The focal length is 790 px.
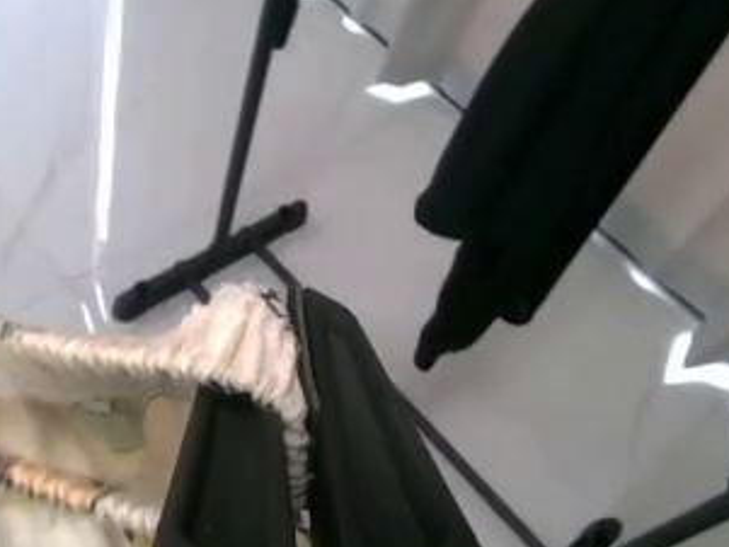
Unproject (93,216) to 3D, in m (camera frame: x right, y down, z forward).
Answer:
(-0.459, -0.099, 1.287)

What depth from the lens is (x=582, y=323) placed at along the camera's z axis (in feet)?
4.730

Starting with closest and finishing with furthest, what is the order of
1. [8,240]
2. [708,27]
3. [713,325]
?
1. [708,27]
2. [8,240]
3. [713,325]

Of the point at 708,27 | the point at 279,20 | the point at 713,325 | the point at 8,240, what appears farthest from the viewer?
the point at 713,325

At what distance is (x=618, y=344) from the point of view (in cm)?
143.5

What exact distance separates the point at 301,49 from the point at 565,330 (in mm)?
764

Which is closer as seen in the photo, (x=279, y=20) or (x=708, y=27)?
(x=708, y=27)

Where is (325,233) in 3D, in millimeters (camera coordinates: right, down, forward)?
(-72, -69, 1408)

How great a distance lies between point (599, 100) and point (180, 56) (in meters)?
1.105

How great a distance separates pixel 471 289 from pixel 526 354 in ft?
1.912

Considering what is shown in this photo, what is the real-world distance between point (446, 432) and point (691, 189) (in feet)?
1.806

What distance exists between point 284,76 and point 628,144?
3.424 ft

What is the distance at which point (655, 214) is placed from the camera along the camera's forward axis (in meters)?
1.434

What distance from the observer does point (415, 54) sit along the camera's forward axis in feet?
5.177

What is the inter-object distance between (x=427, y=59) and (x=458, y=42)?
0.070 metres

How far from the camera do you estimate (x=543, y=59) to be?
634 mm

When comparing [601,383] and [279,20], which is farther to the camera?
[601,383]

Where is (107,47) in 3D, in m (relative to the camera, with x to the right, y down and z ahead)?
(-0.505, -0.449, 1.517)

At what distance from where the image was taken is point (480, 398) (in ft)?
4.255

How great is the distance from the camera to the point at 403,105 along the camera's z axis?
162.6 cm

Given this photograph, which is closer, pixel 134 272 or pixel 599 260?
pixel 134 272

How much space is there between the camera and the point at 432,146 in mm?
1589

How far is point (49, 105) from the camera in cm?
139.3
